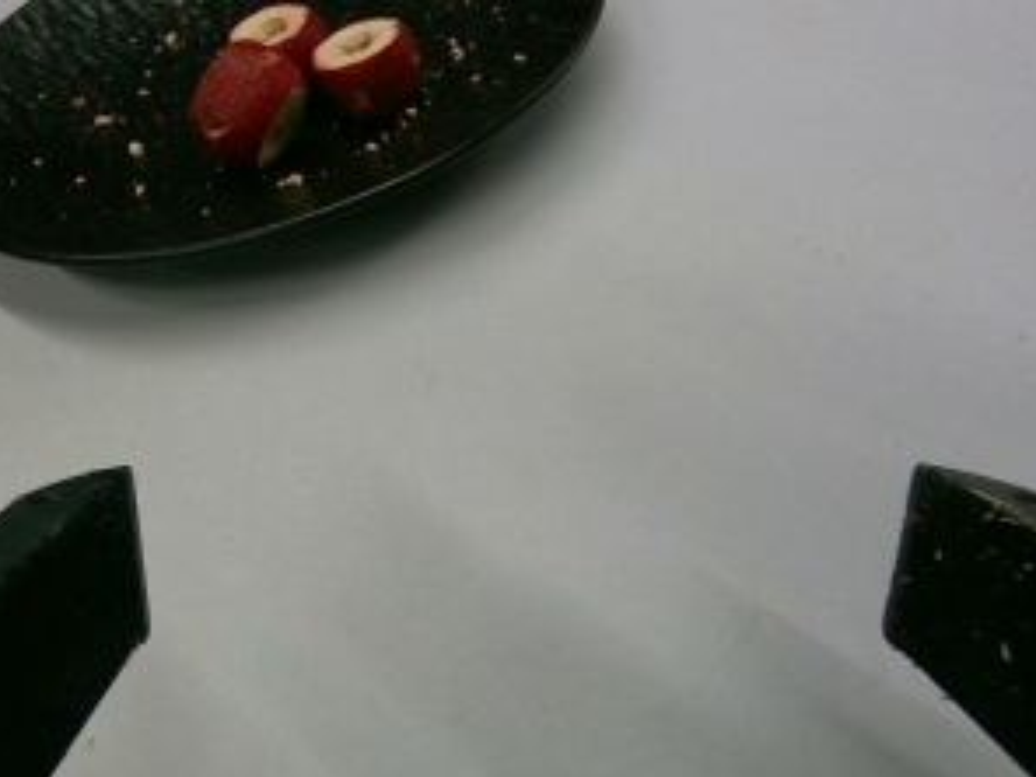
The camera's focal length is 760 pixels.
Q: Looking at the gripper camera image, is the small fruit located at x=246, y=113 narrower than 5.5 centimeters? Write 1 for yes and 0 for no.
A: 1
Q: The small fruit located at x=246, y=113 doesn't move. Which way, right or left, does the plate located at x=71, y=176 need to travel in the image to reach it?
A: Right
